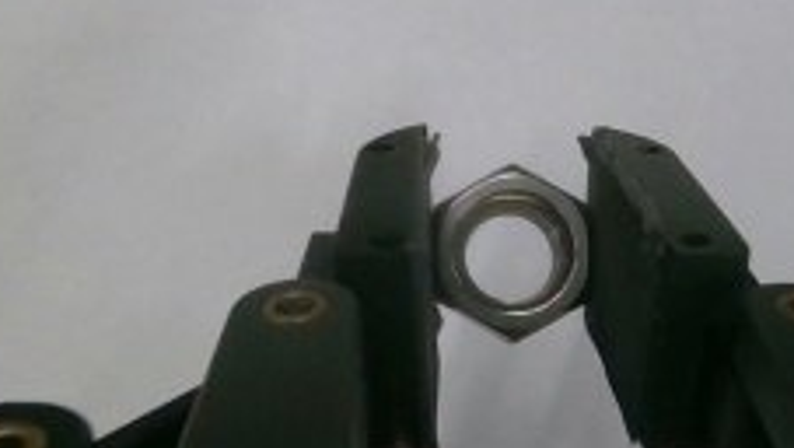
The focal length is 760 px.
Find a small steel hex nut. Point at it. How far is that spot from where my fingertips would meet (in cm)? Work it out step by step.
Where the fingertips would meet: pixel (498, 229), depth ≈ 10.8 cm
Small steel hex nut: pixel (508, 194), depth ≈ 10.1 cm
Ahead = object depth − fingertip depth = 10.1 − 10.8 = -0.7 cm
Right of the fingertips ≈ 0.1 cm
Down from the fingertips ≈ -0.4 cm
Straight-line distance = √(ahead² + right² + down²) = √((-0.7)² + 0.1² + (-0.4)²) = 0.8 cm
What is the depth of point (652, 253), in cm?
8.6
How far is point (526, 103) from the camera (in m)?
0.170
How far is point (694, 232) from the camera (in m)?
0.086
